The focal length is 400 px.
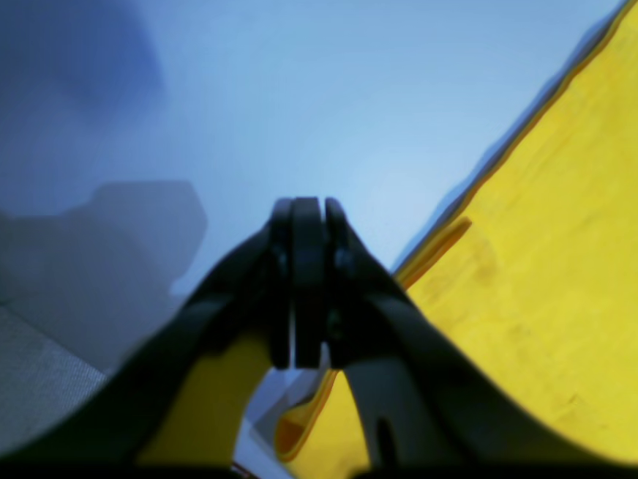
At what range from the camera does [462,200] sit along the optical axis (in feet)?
0.659

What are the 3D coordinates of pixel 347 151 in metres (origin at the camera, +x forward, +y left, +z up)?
(0.187, -0.013, 0.041)

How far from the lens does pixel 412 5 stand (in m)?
0.187

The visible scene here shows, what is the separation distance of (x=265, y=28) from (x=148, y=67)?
0.052m

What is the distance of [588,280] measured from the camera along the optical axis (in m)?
0.224

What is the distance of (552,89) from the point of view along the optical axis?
0.677ft

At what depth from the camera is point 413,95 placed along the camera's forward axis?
0.626ft

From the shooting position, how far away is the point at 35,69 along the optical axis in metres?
0.155

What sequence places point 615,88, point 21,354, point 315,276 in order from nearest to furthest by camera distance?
point 315,276, point 615,88, point 21,354

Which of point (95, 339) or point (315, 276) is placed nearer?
point (315, 276)

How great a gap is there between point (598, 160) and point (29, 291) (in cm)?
28.4

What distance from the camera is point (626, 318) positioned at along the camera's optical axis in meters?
0.234

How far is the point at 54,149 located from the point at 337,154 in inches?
4.73

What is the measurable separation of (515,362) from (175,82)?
0.219 metres

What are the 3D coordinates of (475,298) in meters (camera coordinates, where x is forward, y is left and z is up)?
(0.207, -0.080, -0.030)

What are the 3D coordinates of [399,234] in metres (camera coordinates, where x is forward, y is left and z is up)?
(0.196, -0.039, 0.003)

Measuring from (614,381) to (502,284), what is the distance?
10.1 centimetres

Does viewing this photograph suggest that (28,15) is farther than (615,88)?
No

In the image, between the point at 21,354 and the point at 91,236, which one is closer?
the point at 91,236

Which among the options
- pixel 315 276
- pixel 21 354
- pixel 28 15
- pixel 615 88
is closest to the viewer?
pixel 315 276

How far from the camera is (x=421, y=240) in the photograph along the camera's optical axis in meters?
0.198

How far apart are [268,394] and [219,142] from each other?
117 millimetres

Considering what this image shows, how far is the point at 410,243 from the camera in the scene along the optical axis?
0.197 m
